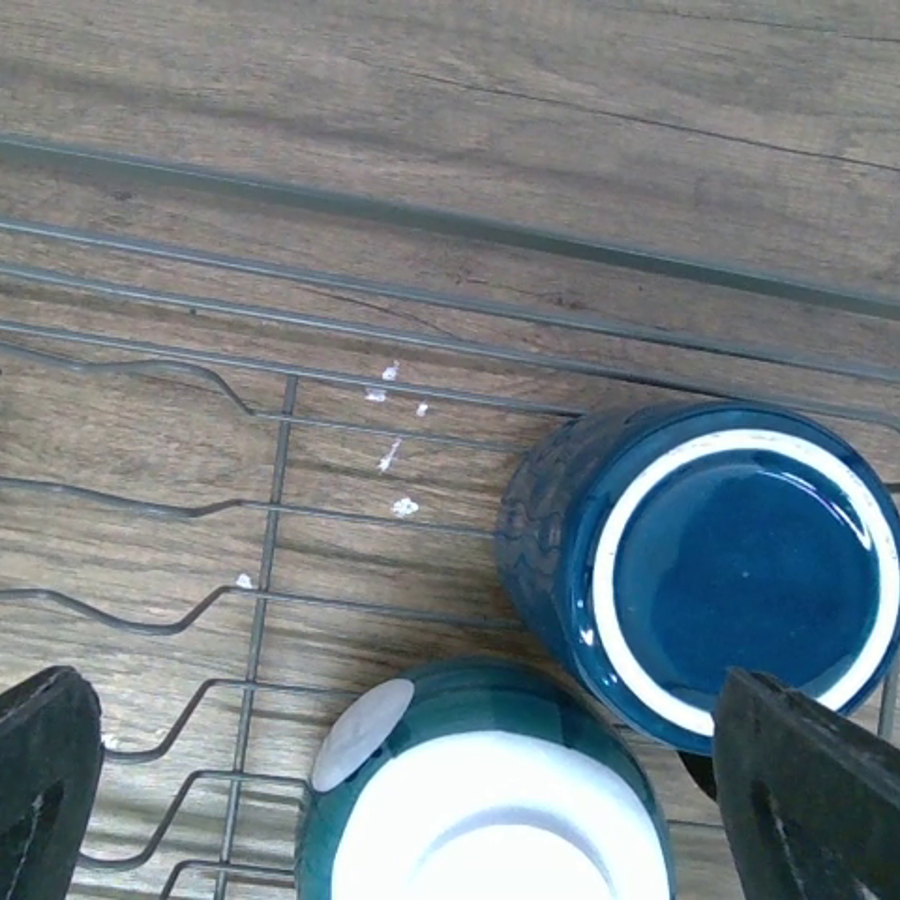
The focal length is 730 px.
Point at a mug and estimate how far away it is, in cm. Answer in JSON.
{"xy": [467, 779], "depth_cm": 19.2}
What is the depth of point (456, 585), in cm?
26.8
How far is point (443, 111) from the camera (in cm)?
27.1
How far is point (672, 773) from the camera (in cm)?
27.1
